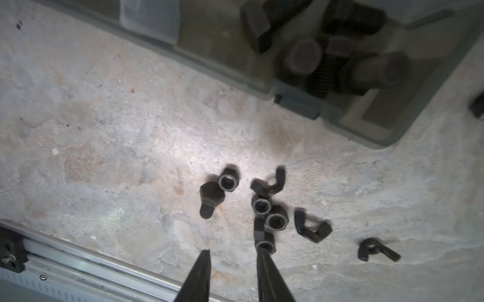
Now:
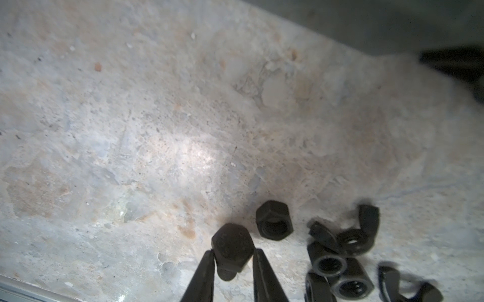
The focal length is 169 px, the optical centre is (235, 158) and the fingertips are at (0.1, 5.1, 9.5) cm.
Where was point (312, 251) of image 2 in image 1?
[253, 199]
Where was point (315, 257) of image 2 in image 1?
[253, 201]
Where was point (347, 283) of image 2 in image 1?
[273, 218]
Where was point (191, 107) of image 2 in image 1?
[181, 112]
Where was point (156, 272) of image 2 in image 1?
[157, 223]
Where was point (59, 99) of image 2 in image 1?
[108, 106]
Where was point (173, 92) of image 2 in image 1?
[172, 104]
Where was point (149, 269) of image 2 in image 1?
[153, 221]
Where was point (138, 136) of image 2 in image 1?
[151, 128]
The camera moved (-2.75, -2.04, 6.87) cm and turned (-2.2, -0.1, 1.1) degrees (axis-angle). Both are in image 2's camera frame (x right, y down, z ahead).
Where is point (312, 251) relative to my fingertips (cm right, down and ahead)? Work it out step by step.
Same point in image 1: (253, 199)
Lens distortion: small
Corrected for the turn = (253, 199) rotated by (2.2, 0.1, -1.1) degrees = (254, 192)
Shift in y = 192 − 251 = -59 px
Pixels from centre = 192 − 158 = 34 px
Depth = (focal length × move down − pixels from centre × move ahead) ÷ shift = (169 × (-2.04) − 34 × 6.87) ÷ (-59) = (-344.76 − 233.58) ÷ (-59) = -578.34 ÷ (-59) = 9.8 cm
Right of the camera ≈ 4.5 cm
Down from the camera ≈ 5.0 cm
From the fingertips = (right, down, depth) − fingertips = (4.5, 5.0, 9.8) − (0.1, 5.1, 9.5) = (4.4, -0.1, 0.3) cm
Between the fingers? maybe
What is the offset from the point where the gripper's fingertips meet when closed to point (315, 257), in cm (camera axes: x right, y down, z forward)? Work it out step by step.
Same point in image 1: (253, 201)
Lens distortion: small
Corrected for the turn = (253, 201) rotated by (2.2, 0.1, -1.1) degrees = (254, 194)
Shift in y = 194 − 257 = -63 px
Pixels from centre = 194 − 158 = 36 px
Depth = (focal length × move down − pixels from centre × move ahead) ÷ shift = (169 × (-2.04) − 36 × 6.87) ÷ (-63) = (-344.76 − 247.32) ÷ (-63) = -592.08 ÷ (-63) = 9.4 cm
Right of the camera ≈ 4.5 cm
Down from the camera ≈ 5.1 cm
From the fingertips = (right, down, depth) − fingertips = (4.5, 5.1, 9.4) − (0.1, 5.1, 9.5) = (4.4, 0.0, -0.1) cm
Between the fingers? maybe
